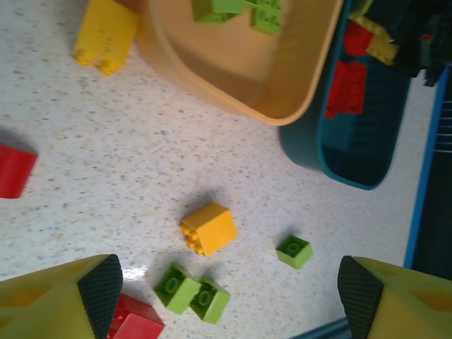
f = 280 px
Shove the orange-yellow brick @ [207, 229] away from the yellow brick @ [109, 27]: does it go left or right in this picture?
Right
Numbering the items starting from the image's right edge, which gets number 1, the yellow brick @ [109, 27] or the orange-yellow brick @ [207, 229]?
The orange-yellow brick
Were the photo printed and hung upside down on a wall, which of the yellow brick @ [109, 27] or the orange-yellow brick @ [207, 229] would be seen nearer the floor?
The yellow brick
